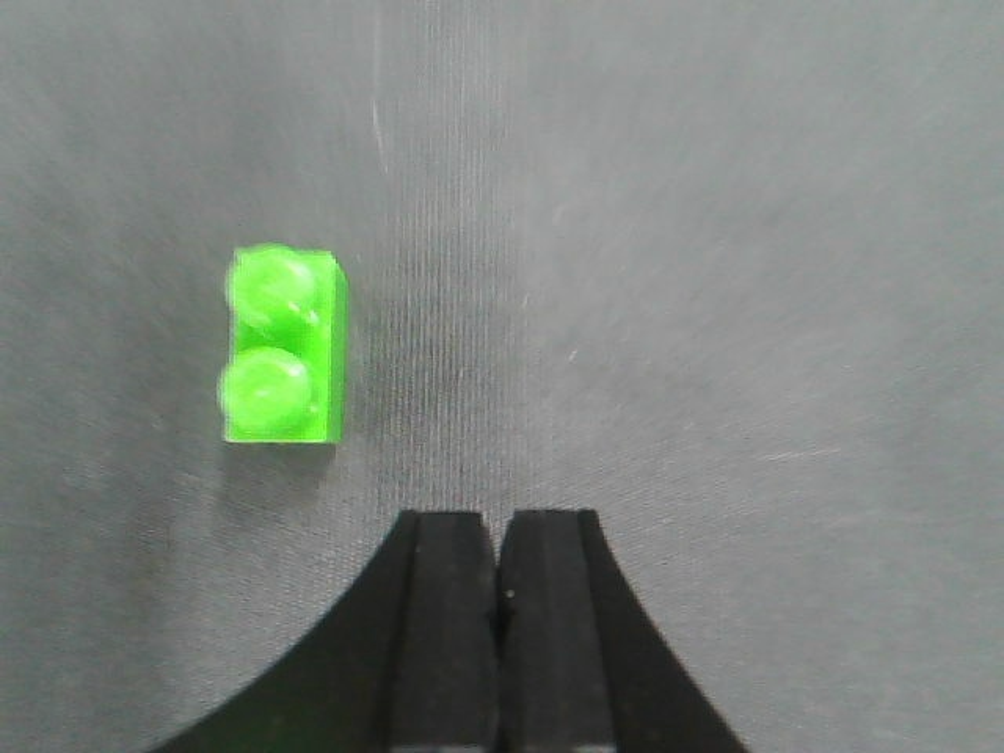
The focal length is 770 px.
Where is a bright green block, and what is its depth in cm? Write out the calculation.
Location: (287, 297)
Edges: (278, 441), (289, 248)
Apparent span = √((289 − 278)² + (441 − 248)²) = 193 px
Actual span ≈ 6.1 cm
Depth = focal length × actual span / apparent span = 770 × 6.1 / 193 = 24.3 cm
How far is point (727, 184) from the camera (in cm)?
30.0
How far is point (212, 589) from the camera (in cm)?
27.1
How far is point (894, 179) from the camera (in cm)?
30.4
